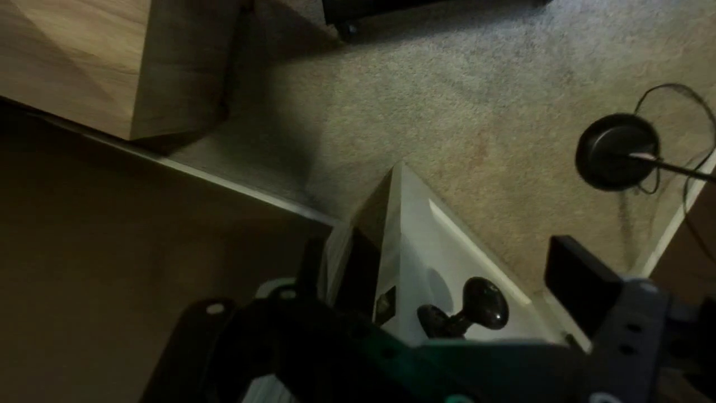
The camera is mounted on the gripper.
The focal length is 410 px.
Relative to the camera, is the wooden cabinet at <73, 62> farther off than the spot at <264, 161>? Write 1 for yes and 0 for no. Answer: 0
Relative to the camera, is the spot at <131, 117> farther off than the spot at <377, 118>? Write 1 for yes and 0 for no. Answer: 0
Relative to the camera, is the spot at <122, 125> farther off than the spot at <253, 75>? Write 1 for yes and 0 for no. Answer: 0
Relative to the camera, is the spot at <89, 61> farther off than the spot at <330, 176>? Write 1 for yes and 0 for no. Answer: 0
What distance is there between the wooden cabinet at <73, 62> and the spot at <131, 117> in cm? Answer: The wooden cabinet at <73, 62> and the spot at <131, 117> sit about 14.0 cm from each other.
